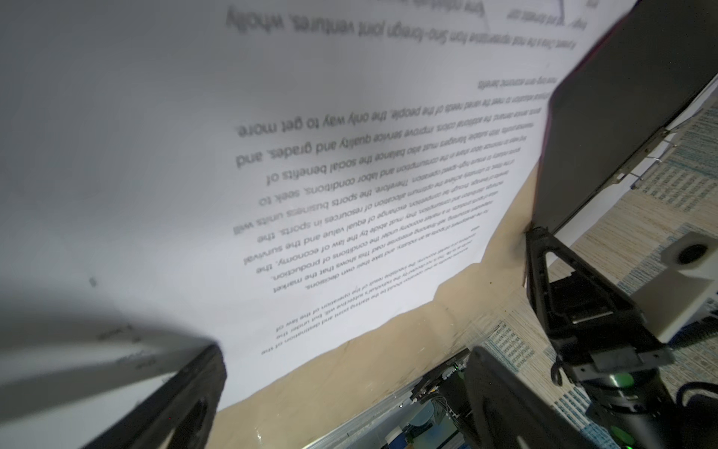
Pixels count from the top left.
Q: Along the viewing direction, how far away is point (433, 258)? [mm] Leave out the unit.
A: 151
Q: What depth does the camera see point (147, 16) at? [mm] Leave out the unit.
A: 39
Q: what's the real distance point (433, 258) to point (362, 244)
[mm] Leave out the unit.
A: 68
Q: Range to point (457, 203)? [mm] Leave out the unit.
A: 124
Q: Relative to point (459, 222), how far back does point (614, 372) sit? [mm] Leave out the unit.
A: 61
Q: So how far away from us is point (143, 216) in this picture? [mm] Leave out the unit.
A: 51
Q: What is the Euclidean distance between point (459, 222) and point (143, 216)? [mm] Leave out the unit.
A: 137
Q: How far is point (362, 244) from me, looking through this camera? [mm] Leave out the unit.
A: 102
